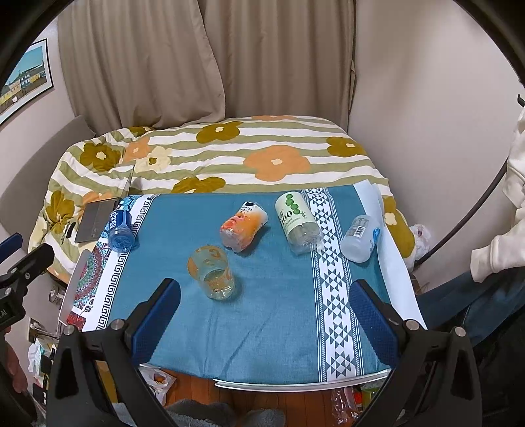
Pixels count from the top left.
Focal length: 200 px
Operator: If you covered the right half of this photo with your hand, would most of the blue bottle seen at (121, 239) still be visible? Return JSON.
Robot: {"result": "yes"}
Operator: The arm must reach the green-dotted white bottle seen at (301, 229), starting from the cup; which direction across the image is that, right or left? Return JSON.
Robot: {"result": "right"}
Operator: Would a rightward swipe starting at the blue bottle seen at (121, 239), as seen by the camera, head toward the green-dotted white bottle seen at (301, 229)? Return JSON.
Robot: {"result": "yes"}
